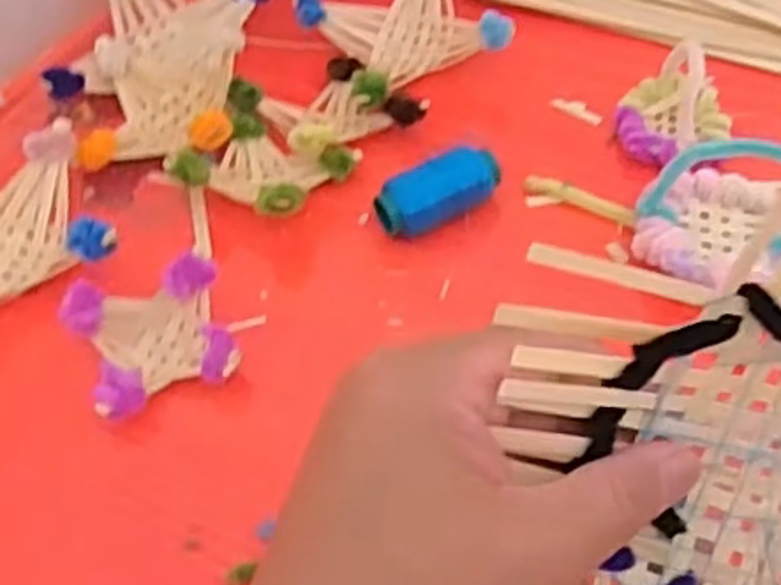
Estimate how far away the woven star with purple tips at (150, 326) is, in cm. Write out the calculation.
Edges: (60, 318), (214, 272)
Physical span ~ 6.0 cm
Span in pixels = sqrt((214 - 60)**2 + (318 - 272)**2) = 161 px
Focal length ~ 990 px
Depth = focal length * physical span / span in pixels = 990 * 6.0 / 161 = 36.9 cm
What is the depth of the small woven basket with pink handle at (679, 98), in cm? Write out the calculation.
Edges: (612, 136), (716, 87)
Physical span ~ 5.3 cm
Span in pixels = sqrt((716 - 612)**2 + (136 - 87)**2) = 115 px
Depth = focal length * physical span / span in pixels = 990 * 5.3 / 115 = 45.6 cm
